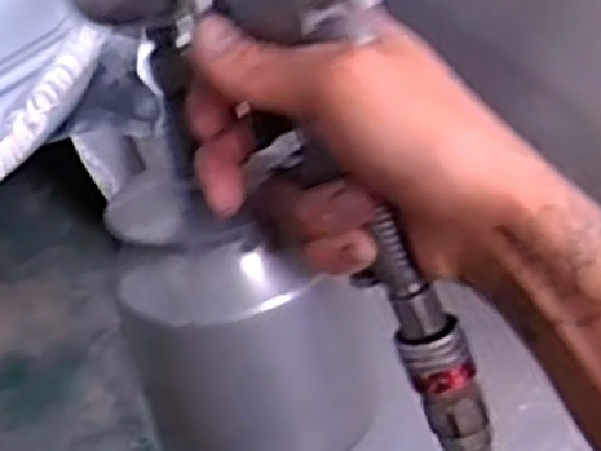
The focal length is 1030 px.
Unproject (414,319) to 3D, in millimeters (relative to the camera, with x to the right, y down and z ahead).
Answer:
(40, 33, 382)

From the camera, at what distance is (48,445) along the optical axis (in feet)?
2.418

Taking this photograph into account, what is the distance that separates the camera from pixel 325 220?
365 mm

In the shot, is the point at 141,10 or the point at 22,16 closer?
the point at 141,10

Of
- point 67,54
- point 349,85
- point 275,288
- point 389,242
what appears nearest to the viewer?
point 349,85

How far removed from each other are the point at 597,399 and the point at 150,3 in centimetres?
20.7

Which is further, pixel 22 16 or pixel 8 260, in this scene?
pixel 8 260

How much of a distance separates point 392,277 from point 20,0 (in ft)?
0.679

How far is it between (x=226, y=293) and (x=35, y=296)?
460 mm

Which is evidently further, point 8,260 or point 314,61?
point 8,260

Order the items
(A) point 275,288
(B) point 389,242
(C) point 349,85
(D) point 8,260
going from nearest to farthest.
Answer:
(C) point 349,85, (B) point 389,242, (A) point 275,288, (D) point 8,260

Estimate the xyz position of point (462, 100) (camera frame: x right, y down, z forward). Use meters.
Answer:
(0.052, -0.041, 0.343)

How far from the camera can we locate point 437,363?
15.08 inches

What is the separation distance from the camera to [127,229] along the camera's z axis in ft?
1.354

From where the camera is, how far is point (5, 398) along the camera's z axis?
76.5 cm

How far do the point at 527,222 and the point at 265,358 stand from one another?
0.455 feet

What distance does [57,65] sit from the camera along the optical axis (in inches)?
19.86

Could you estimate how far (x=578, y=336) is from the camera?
1.118 feet

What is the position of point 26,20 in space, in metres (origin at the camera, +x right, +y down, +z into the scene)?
(-0.125, -0.094, 0.456)

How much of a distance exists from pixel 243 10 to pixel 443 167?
0.090 meters

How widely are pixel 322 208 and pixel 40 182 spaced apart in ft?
1.983

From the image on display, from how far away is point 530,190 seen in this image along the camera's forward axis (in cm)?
33.3

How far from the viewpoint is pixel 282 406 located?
0.436m
